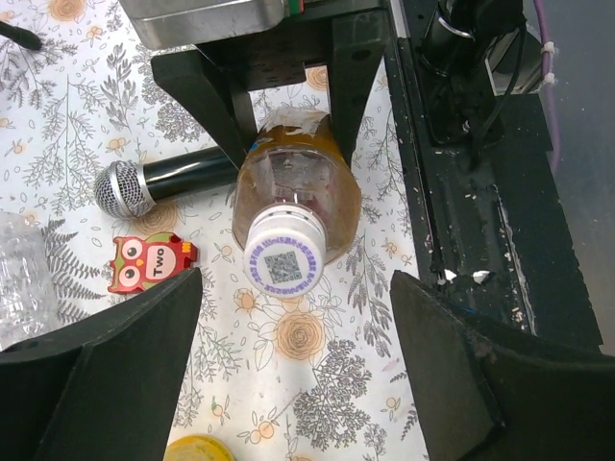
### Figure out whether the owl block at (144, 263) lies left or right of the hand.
left

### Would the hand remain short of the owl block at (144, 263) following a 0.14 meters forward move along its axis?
Nope

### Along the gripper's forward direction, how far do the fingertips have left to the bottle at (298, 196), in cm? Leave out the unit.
3.1

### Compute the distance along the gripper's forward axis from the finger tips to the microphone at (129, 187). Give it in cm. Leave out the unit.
14.2

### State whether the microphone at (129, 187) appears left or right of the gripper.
left

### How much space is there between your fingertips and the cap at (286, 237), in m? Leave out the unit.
0.026

